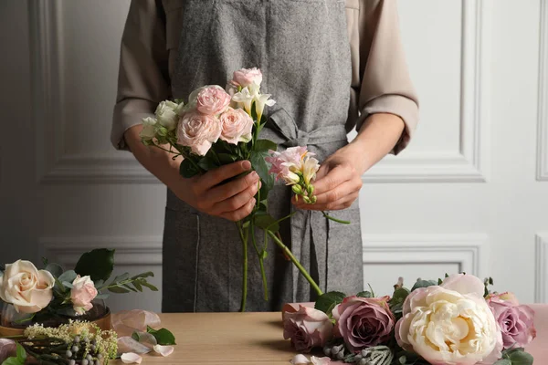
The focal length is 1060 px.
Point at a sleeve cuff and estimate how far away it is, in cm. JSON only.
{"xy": [394, 109], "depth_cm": 195.3}
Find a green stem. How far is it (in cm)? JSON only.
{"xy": [245, 265], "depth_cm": 168.3}
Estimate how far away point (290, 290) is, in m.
1.913
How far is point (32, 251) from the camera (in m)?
2.589
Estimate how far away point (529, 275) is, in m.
2.688
